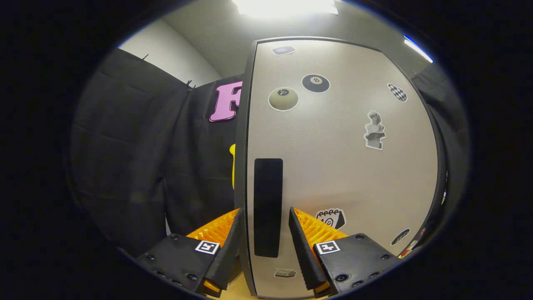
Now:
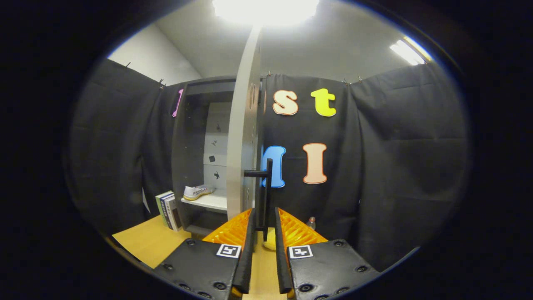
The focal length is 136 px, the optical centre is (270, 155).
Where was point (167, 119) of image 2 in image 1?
[201, 126]
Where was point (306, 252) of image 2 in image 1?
on the gripper
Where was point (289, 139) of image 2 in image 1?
hidden
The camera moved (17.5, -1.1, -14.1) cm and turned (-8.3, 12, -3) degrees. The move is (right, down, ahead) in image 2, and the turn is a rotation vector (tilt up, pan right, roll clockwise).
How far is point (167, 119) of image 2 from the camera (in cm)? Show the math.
In image 1: (201, 126)
Lens distortion: too large to triangulate
Depth by eye ≈ 59.3 cm
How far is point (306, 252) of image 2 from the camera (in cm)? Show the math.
In image 1: it moves with the camera, so can't triangulate
Depth by eye ≈ 5.7 cm
